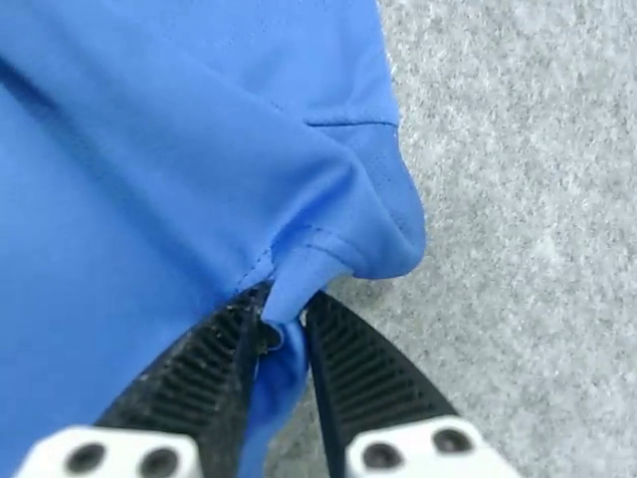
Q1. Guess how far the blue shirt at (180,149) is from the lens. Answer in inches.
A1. 4.8 in

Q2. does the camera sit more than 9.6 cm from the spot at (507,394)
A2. yes

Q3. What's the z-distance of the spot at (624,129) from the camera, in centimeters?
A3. 18.6 cm

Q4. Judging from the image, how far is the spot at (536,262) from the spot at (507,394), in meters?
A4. 0.050 m

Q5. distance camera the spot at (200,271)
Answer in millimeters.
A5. 129 mm

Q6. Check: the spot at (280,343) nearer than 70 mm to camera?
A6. no

